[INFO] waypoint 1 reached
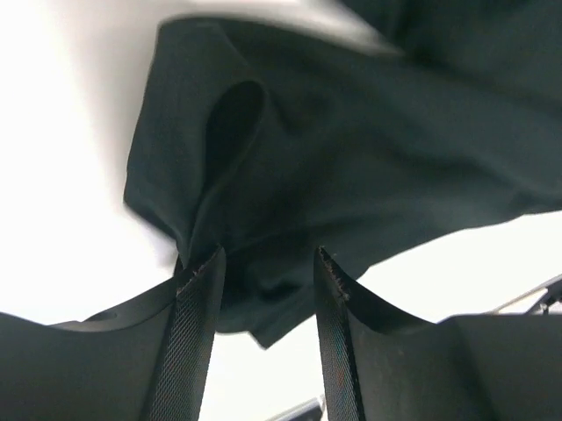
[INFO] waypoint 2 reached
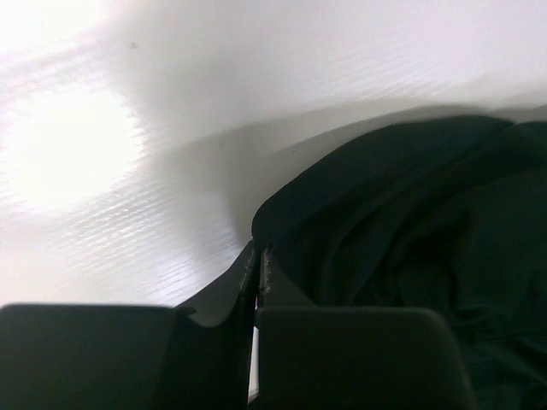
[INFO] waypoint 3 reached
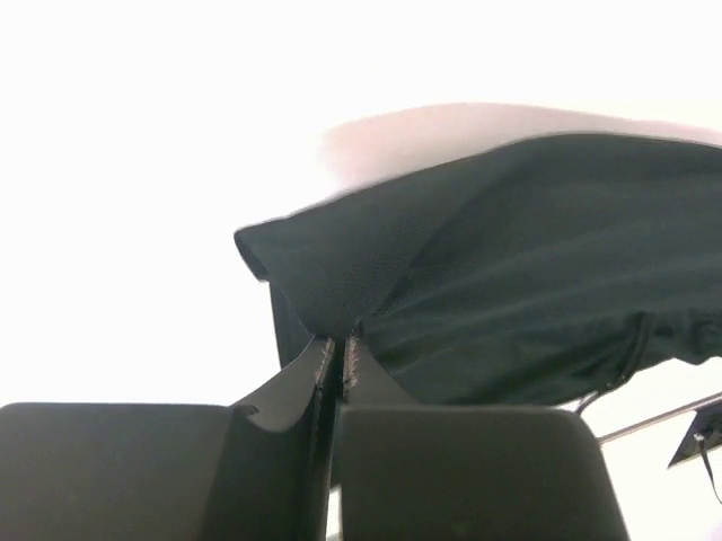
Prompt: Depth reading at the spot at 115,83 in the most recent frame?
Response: 8.2 in

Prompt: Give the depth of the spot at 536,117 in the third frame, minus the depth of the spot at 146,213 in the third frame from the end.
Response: 6.2 in

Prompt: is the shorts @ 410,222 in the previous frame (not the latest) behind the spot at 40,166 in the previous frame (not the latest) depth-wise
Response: Yes

